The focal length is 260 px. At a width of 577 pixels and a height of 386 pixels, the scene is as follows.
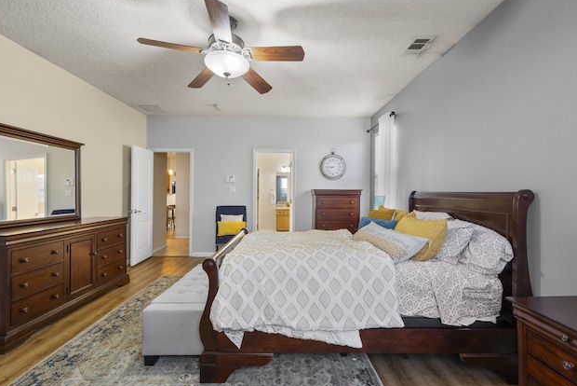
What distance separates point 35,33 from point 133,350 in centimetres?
299

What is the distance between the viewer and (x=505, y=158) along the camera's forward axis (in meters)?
1.99

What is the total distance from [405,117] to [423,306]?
2.70 metres

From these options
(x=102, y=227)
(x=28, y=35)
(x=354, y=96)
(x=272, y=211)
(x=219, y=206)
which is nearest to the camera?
(x=28, y=35)

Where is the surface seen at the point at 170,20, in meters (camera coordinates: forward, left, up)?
(2.24, 1.01, 1.48)

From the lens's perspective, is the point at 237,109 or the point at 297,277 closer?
the point at 297,277

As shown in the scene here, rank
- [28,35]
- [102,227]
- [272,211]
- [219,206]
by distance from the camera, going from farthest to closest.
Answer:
1. [272,211]
2. [219,206]
3. [102,227]
4. [28,35]

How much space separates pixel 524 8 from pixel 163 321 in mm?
3381

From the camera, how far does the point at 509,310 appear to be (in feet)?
5.93

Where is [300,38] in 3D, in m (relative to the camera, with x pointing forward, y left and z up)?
(2.51, -0.11, 1.49)

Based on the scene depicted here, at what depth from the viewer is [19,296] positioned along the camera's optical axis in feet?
7.08

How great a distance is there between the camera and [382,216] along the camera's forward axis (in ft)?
10.9

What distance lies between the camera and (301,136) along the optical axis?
510cm

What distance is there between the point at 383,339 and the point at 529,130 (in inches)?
68.8

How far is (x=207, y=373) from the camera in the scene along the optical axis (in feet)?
5.70

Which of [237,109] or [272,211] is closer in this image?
[237,109]

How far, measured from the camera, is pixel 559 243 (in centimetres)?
160

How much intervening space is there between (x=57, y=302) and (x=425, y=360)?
3.36 meters

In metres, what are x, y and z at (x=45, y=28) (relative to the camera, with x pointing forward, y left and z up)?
(2.36, 2.21, 1.49)

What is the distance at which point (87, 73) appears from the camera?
128 inches

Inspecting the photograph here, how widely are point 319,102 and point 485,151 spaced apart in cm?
258

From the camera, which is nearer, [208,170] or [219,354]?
[219,354]

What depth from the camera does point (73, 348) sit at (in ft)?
6.84
